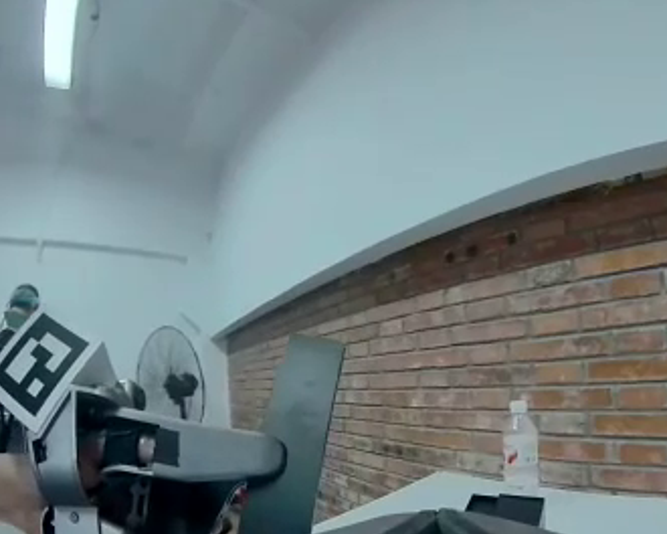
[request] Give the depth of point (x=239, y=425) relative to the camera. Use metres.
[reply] approximately 2.258 metres
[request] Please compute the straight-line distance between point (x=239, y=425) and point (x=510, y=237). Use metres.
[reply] approximately 2.359 metres
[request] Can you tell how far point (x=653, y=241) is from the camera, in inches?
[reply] approximately 16.3 inches
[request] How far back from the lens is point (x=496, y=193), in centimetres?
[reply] approximately 62.4 centimetres
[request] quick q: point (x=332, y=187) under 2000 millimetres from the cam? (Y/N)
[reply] Y
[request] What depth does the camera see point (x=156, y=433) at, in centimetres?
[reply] approximately 15.4 centimetres
